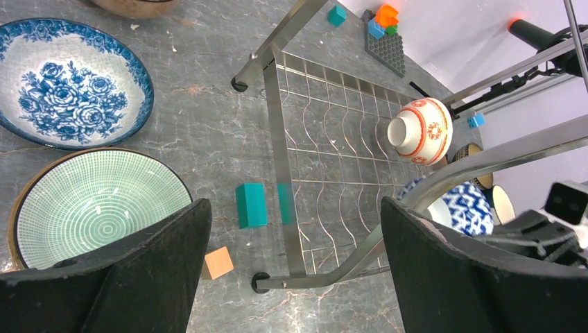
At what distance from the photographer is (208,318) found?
11.87 inches

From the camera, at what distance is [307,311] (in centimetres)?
37.1

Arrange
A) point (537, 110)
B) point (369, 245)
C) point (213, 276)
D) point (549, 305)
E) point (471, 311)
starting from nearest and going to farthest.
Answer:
1. point (549, 305)
2. point (471, 311)
3. point (369, 245)
4. point (213, 276)
5. point (537, 110)

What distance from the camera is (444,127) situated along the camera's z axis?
450 mm

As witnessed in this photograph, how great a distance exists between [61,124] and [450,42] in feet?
2.691

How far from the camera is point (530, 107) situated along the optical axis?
862 millimetres

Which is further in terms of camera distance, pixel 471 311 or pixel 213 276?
pixel 213 276

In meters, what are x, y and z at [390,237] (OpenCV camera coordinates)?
(0.040, 0.031, 0.131)

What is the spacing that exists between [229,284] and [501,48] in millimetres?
854

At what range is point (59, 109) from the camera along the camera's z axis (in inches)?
10.66

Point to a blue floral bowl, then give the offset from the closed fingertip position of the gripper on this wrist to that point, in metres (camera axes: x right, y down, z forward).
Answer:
(68, 80), offset (-0.214, -0.101, 0.130)

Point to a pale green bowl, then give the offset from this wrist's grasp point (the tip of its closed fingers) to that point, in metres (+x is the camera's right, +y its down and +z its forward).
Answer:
(97, 216), offset (-0.166, 0.022, 0.099)

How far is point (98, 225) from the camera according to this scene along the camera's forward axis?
248 millimetres

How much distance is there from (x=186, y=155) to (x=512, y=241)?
36.1 cm

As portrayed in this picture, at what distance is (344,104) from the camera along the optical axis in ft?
1.784

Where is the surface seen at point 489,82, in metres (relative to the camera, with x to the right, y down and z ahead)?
(0.406, -0.179, 0.629)

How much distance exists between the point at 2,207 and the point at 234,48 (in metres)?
0.315

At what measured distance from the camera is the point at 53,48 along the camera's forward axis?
0.858 ft
